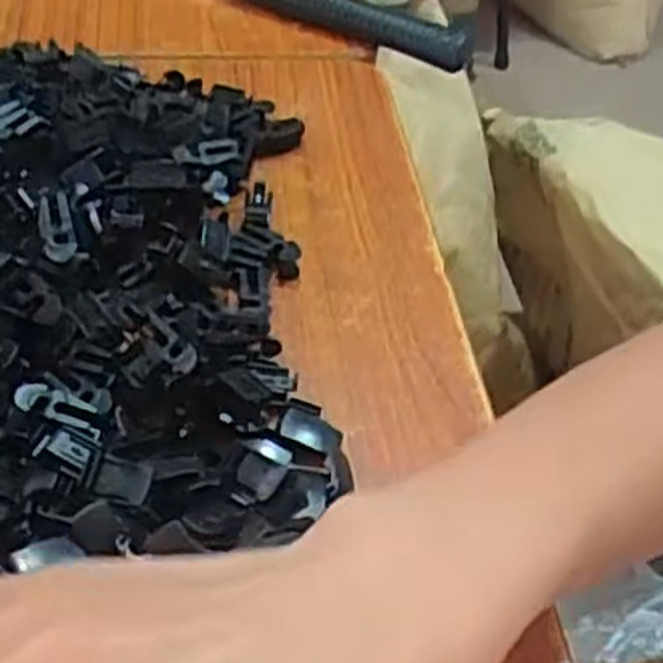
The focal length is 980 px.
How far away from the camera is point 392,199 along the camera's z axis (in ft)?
1.35

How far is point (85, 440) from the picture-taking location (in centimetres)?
29.7

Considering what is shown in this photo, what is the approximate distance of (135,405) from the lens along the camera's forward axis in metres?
0.31

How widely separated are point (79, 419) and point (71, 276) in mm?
57

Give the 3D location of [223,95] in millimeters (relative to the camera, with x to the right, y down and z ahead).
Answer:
(-49, -106, 437)

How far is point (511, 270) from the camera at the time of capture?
1125 millimetres

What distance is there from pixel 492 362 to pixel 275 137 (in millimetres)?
624

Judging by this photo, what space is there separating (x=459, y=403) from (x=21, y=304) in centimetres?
15.0

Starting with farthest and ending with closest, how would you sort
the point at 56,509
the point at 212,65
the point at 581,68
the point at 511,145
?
1. the point at 581,68
2. the point at 511,145
3. the point at 212,65
4. the point at 56,509

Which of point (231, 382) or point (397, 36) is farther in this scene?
point (397, 36)

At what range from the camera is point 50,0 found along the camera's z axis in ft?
1.66

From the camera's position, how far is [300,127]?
422 millimetres

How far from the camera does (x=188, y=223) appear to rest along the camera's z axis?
1.188 feet

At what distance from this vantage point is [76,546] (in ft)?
0.89

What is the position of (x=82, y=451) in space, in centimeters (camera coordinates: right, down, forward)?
(-7.5, 3.6, 29.4)

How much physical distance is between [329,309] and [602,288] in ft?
1.84

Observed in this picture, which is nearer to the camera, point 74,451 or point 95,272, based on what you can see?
point 74,451

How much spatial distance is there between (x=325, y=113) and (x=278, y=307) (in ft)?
0.42

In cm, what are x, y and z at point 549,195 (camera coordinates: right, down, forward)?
(20.9, -13.1, 95.3)

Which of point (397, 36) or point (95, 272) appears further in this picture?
point (397, 36)

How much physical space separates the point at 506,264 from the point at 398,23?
662 mm

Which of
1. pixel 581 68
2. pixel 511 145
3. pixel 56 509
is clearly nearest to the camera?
pixel 56 509

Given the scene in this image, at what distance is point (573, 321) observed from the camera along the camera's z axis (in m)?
1.00
